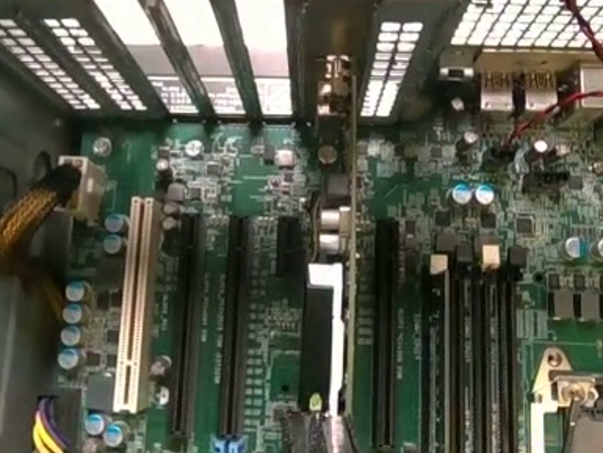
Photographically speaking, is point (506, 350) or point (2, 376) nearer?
point (2, 376)

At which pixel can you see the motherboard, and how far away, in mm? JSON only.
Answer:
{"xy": [583, 273], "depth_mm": 258}

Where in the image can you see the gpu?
[320,337]

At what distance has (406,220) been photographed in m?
0.262

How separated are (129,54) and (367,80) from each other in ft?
0.273

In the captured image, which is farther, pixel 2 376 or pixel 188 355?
pixel 188 355

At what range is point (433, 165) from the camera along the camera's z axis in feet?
0.873

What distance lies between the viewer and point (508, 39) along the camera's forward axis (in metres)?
0.230

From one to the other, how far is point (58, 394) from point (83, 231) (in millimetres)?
68

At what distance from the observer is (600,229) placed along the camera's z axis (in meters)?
0.261

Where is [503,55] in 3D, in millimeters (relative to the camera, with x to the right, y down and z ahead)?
(78, -66, 241)

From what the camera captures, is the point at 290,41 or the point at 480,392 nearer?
the point at 290,41

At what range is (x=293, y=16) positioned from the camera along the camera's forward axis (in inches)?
6.79

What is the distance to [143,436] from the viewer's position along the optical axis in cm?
24.9

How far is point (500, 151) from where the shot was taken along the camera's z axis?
248mm

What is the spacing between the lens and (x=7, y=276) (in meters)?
0.225

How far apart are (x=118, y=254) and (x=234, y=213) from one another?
52 mm

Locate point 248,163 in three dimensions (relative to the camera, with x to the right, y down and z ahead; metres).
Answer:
(-0.023, -0.027, 0.267)

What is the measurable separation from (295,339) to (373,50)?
0.401 feet
